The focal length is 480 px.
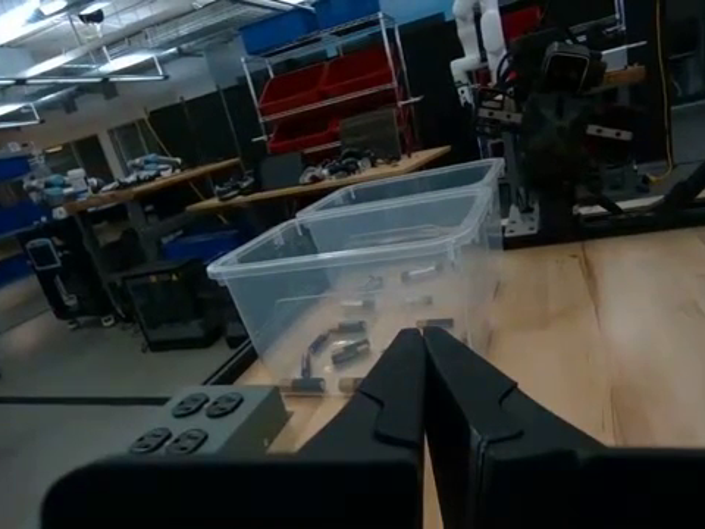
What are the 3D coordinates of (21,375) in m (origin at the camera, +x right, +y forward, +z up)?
(-2.124, 3.101, -0.713)

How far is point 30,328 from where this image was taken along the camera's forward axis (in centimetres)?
414.7

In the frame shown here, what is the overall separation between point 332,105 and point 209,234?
4.206ft

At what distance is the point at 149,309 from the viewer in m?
2.916

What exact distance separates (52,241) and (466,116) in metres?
3.083

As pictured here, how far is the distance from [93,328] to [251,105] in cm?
217.7

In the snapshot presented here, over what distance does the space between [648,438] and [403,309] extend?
0.202 meters

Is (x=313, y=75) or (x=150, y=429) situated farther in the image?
(x=313, y=75)

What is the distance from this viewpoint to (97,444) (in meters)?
2.073

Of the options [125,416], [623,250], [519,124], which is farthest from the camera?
[125,416]

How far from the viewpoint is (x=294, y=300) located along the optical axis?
0.437 m

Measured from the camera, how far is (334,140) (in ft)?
11.119

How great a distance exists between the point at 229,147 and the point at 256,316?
3.995 m

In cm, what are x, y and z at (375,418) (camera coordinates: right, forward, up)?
(0.3, 6.5, -2.1)

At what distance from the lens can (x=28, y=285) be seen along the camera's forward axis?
158.66 inches

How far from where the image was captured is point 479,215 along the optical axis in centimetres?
41.4

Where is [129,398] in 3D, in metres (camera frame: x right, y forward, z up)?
(-1.115, 2.411, -0.676)

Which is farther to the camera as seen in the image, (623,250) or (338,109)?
(338,109)

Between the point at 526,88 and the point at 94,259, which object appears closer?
the point at 526,88

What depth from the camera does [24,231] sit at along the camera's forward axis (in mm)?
3421

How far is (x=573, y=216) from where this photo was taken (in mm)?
696

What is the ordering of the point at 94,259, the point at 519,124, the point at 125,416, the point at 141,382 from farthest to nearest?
the point at 94,259
the point at 141,382
the point at 125,416
the point at 519,124

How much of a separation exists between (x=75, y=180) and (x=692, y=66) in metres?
4.915
